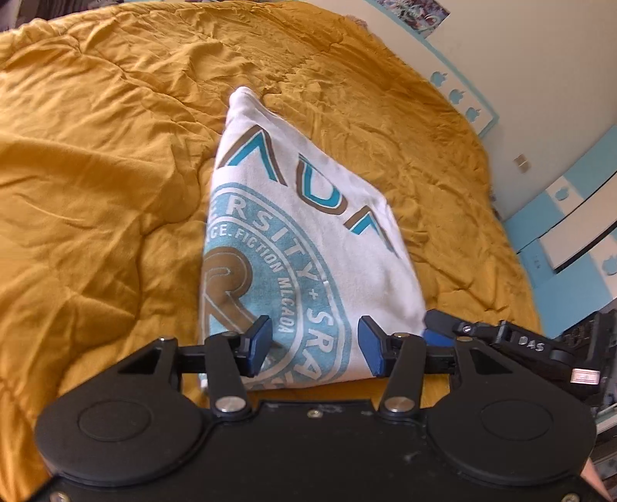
Where along the depth axis is the white printed T-shirt at (301, 239), counting from the camera? [mm] Just the number.
204
Camera-to-spot at pixel (310, 157) range? [mm] Just the number.
319
I want to know how far the spot at pixel (246, 265) is from the camera. [mm] Just the number.
161
Guess how far the mustard quilt at (116, 193) is from the lens. [mm] Just the number.
162
